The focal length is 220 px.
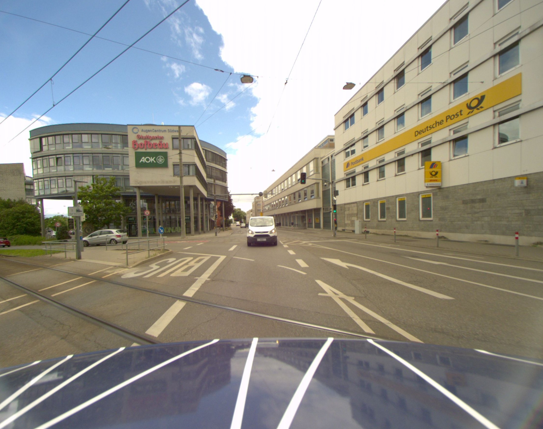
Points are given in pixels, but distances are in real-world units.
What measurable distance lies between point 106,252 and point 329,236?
776 inches

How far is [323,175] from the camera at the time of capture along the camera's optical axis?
35.8 metres

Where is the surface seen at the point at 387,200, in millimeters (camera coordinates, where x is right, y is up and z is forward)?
(10150, 1207, 20640)

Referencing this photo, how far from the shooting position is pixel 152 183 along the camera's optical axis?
91.2 feet

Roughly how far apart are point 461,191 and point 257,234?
12587 mm

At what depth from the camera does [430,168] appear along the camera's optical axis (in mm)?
15311

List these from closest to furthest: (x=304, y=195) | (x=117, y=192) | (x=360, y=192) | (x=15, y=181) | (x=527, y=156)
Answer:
(x=527, y=156), (x=360, y=192), (x=117, y=192), (x=304, y=195), (x=15, y=181)

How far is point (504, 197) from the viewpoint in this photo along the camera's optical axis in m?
12.3

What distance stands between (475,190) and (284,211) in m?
43.9

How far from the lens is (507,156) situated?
1218 centimetres

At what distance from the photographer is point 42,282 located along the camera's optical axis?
672cm

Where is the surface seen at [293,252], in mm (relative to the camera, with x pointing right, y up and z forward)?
(1112, -2025, 11889)

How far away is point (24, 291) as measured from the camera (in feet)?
18.5

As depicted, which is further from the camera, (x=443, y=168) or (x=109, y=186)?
(x=109, y=186)

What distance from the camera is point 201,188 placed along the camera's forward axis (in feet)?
110

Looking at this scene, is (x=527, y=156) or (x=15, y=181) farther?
(x=15, y=181)

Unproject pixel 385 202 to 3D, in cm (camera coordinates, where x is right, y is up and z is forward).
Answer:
(1016, 101, 2101)

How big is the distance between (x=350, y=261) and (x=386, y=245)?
23.5ft

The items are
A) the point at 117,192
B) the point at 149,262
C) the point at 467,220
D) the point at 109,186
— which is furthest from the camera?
the point at 117,192

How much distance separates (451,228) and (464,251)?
4.39 metres

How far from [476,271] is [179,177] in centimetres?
2879

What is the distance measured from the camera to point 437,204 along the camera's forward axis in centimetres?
1589

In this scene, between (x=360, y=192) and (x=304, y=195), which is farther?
(x=304, y=195)
